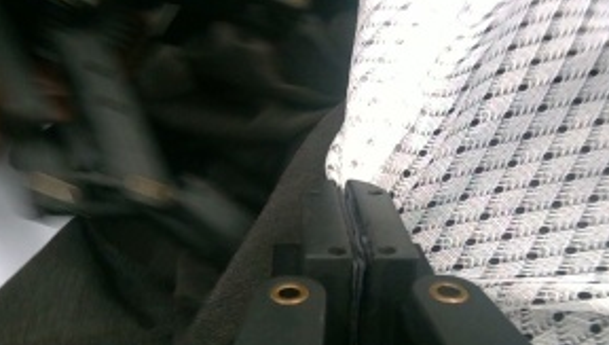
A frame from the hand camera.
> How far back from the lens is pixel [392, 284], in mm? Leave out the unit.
76
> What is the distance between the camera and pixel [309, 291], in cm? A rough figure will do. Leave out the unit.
7
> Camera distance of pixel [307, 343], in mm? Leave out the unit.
58
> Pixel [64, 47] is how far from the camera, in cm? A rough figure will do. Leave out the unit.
12
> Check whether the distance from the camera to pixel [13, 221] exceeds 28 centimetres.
nope
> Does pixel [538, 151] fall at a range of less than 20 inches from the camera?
yep
